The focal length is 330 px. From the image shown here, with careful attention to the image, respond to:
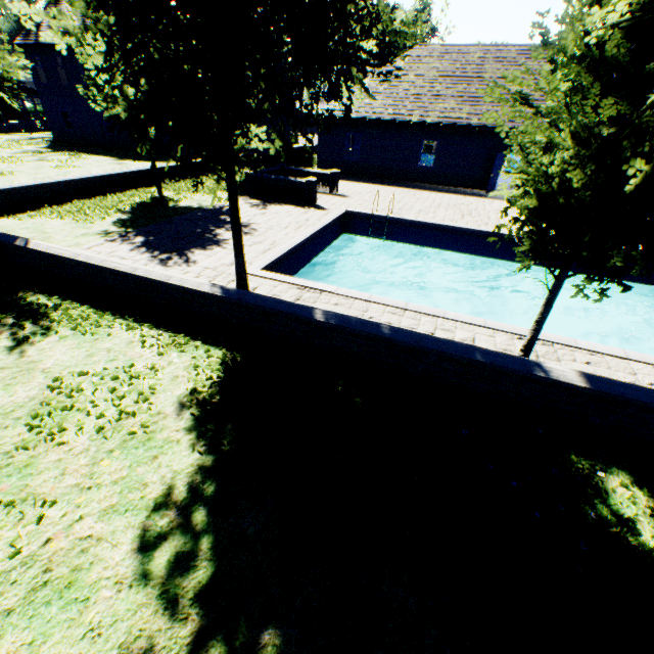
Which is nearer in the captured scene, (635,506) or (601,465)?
(635,506)

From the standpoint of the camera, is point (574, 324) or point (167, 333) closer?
point (167, 333)

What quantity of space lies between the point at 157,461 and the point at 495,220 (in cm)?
1564

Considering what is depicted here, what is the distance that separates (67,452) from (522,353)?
21.8 feet

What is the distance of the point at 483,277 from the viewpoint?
13820 millimetres

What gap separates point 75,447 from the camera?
397 cm

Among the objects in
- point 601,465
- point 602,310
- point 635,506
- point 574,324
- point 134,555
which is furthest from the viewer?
point 602,310

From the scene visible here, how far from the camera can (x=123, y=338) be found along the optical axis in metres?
5.83

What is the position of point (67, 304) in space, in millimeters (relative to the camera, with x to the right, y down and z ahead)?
(-5292, -470, 6680)

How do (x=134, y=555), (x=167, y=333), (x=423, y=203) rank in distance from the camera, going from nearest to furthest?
(x=134, y=555), (x=167, y=333), (x=423, y=203)

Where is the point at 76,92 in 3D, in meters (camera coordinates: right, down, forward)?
(-21.29, -19.90, 27.75)

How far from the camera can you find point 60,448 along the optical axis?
395cm

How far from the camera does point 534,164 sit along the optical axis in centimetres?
494

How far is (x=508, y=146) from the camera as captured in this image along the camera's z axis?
19.2 metres

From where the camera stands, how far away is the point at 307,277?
12.0 m

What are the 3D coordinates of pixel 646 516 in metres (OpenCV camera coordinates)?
(3.56, 2.11, 3.64)

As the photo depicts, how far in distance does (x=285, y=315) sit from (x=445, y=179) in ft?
65.9

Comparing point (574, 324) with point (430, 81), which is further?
point (430, 81)

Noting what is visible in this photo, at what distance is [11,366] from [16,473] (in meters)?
2.27

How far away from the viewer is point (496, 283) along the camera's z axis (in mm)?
13758

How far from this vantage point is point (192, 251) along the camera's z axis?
944cm

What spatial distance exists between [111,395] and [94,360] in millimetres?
1028

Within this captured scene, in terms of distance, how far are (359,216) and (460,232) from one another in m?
4.29
